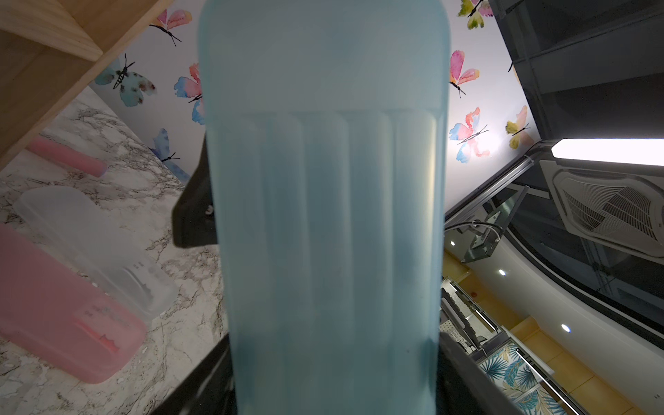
Seen from the wrist camera, the pink case near (x=61, y=319) is offset from the fingertips by 30 centimetres to the left.
Depth-wise, along the approach, the pink case near (x=61, y=319) lies in front of the fingers by 11 centimetres.
